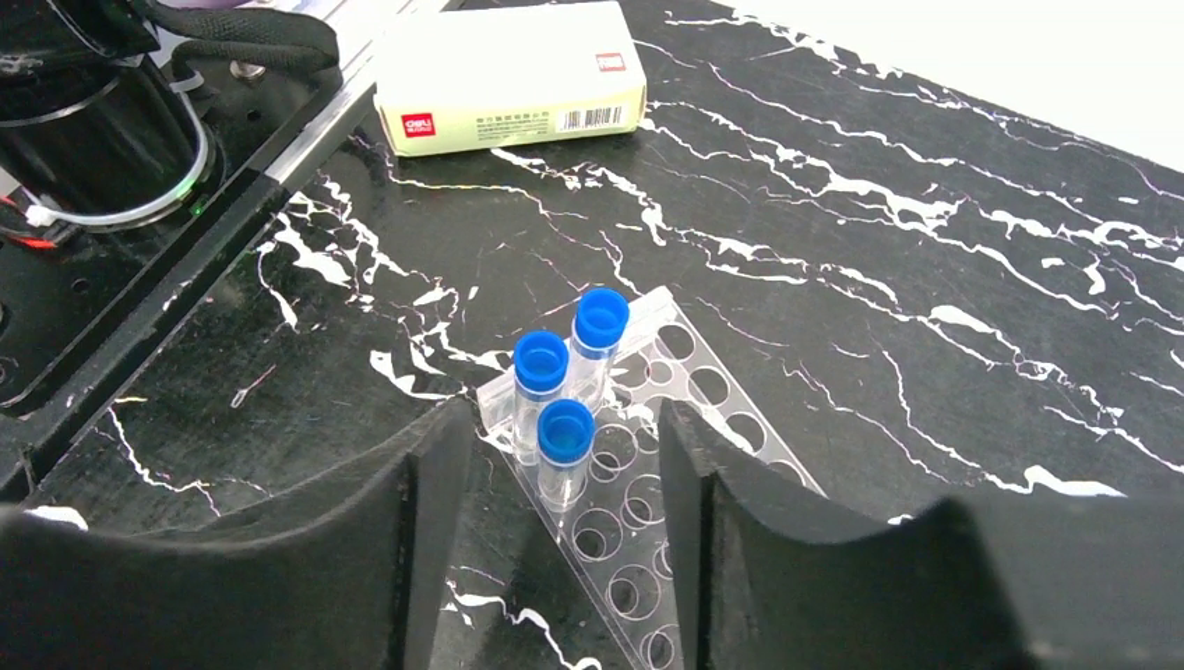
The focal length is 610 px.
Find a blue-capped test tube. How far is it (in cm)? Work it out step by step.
Location: (564, 419)
Endpoints: (541, 455), (588, 455)
Size in pixels = 588 - 541 = 47 px
Real size: about 1.1 cm
Distance = focal length * real size / size in pixels = 610 * 1.1 / 47 = 14.3 cm
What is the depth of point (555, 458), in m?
0.135
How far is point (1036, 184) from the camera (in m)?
0.301
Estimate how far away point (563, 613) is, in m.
0.195
